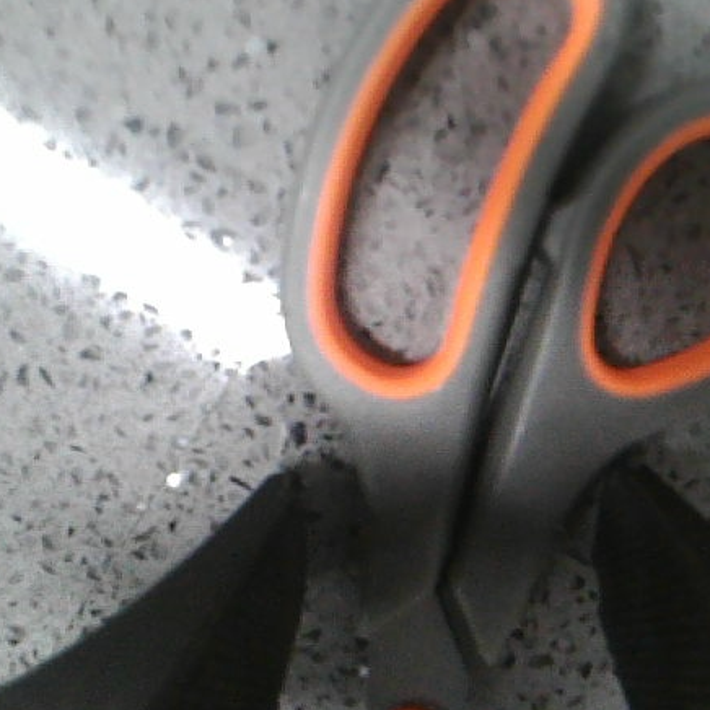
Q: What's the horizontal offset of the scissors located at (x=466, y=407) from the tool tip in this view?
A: Right by 0.1 centimeters.
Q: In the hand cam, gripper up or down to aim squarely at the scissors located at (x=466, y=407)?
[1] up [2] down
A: [1]
